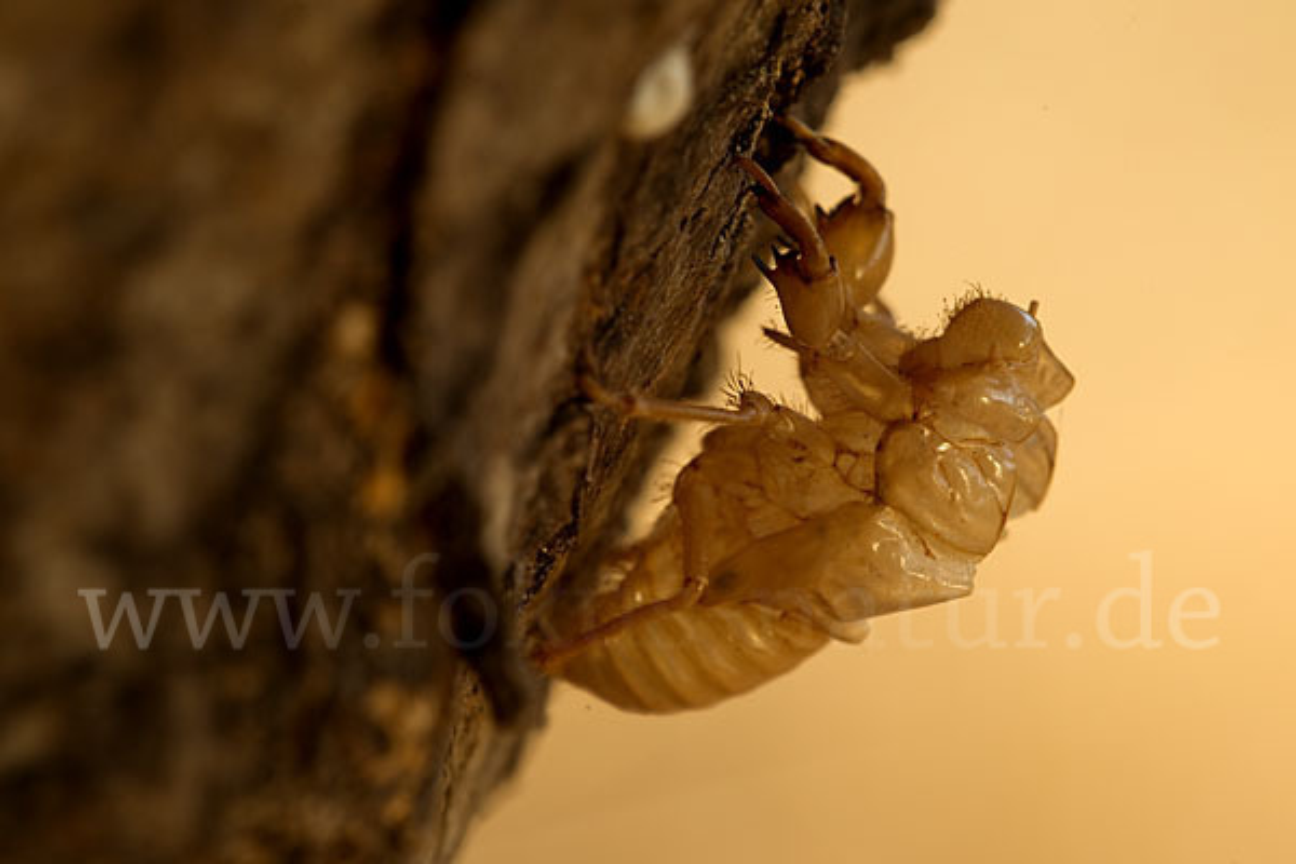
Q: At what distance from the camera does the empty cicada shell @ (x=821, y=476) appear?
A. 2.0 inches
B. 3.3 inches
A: B
